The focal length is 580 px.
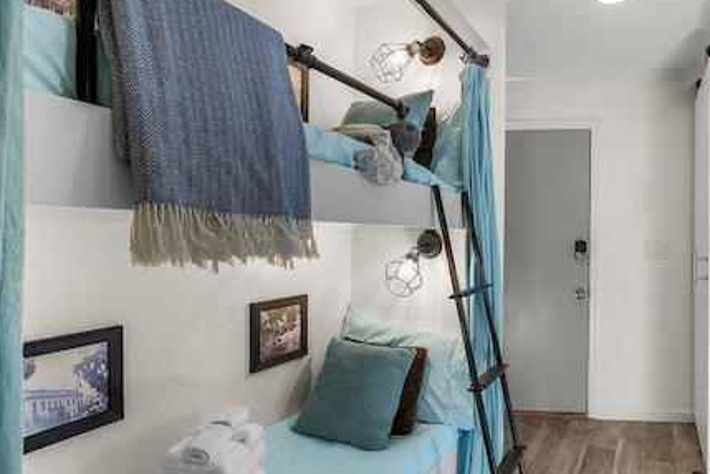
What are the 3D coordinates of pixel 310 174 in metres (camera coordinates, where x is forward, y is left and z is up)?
(1.44, 0.11, 0.15)

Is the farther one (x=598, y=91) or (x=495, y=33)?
(x=598, y=91)

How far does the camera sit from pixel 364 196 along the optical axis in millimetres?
1718

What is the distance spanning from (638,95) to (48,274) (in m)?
4.05

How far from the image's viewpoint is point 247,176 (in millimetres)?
1184

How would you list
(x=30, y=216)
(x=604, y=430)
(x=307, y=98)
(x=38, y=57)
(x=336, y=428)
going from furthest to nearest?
(x=604, y=430), (x=307, y=98), (x=336, y=428), (x=30, y=216), (x=38, y=57)

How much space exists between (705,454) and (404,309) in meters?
1.89

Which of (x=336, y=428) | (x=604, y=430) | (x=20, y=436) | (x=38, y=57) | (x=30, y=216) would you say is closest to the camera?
(x=20, y=436)

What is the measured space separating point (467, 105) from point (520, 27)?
129cm

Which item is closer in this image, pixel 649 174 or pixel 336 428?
pixel 336 428

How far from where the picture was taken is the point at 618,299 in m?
4.24

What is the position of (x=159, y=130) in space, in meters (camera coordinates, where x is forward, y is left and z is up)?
(0.98, 0.32, 0.18)

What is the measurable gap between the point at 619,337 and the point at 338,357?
8.82ft

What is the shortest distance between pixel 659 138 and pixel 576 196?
0.71m

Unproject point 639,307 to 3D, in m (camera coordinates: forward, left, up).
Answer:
(4.20, -2.10, -0.52)

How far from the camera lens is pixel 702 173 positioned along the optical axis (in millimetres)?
3326

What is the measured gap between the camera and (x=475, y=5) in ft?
8.14

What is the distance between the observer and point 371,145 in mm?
1834

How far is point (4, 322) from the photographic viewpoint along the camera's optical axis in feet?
2.00

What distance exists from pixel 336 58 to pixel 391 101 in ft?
3.20

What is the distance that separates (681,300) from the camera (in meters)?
4.13

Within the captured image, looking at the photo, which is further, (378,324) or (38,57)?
(378,324)

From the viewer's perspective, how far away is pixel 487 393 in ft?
8.05
